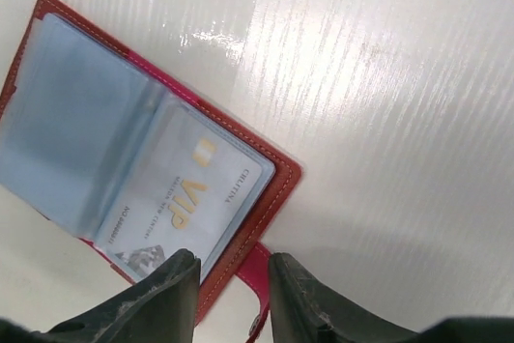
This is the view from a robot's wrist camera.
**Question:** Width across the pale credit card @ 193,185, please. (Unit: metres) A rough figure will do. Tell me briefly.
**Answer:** Around 0.06 metres across.

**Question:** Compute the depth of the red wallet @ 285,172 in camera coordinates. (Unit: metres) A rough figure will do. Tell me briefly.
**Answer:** Roughly 0.17 metres.

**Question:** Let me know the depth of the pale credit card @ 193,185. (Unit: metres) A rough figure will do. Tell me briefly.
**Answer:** Roughly 0.18 metres.

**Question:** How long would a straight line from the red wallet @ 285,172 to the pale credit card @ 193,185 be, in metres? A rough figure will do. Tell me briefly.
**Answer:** Best guess: 0.04 metres.

